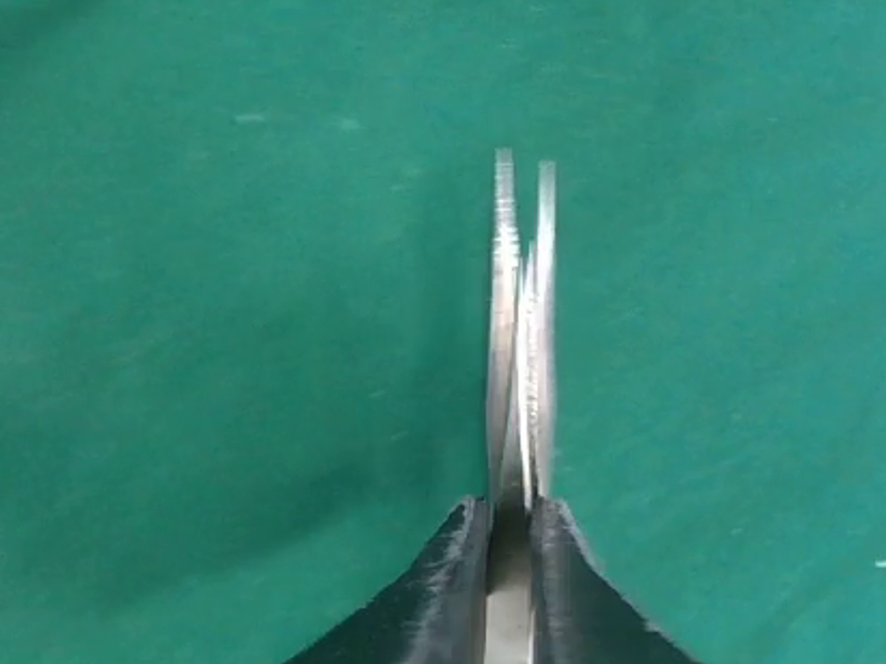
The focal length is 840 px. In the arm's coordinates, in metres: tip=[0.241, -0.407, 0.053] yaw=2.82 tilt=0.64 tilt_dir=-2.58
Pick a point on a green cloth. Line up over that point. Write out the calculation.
Green cloth: at (190, 102)
Spot straight below the gripper: (449, 435)
Error right in the image ≈ -0.043 m
Error up in the image ≈ 0.068 m
Image right, in the arm's axes = (cos(yaw), sin(yaw)) = (cos(2.82), sin(2.82)) = (-0.949, 0.316)
Image up, in the arm's axes = (-sin(yaw), cos(yaw)) = (-0.316, -0.949)
Move = error right * image right + error up * image up = -0.043 * (-0.949, 0.316) + 0.068 * (-0.316, -0.949) = (0.019, -0.078) m
New position = tip + move = (0.241, -0.407) + (0.019, -0.078) = (0.260, -0.485) m
Distance to move = sqrt(0.019^2 + (-0.078)^2) = 0.080 m
Lined up already (within 0.02 m)? 0.080 >= 0.02, so no
